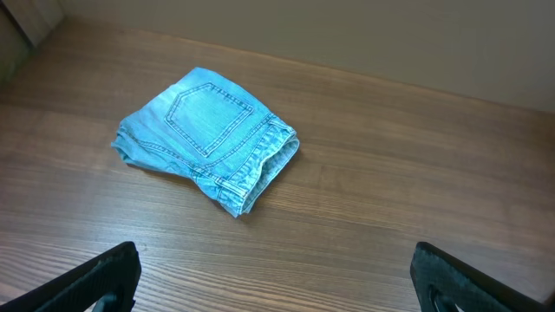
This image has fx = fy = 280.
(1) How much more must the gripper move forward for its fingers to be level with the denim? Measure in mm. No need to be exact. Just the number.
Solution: 391
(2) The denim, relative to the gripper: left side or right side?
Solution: left
